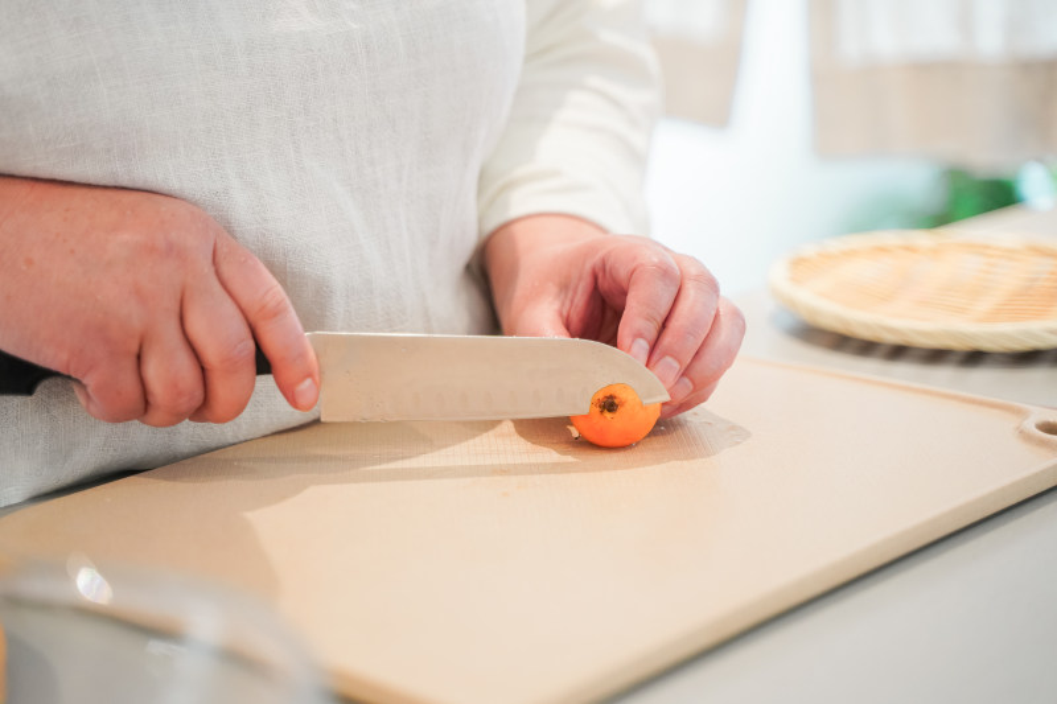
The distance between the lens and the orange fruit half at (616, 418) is 73.2cm.
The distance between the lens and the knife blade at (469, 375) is 72.2cm.
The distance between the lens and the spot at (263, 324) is 67.2cm.
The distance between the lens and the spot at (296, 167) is 70.3cm.
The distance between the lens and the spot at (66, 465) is 71.0cm.
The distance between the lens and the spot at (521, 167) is 88.5cm.
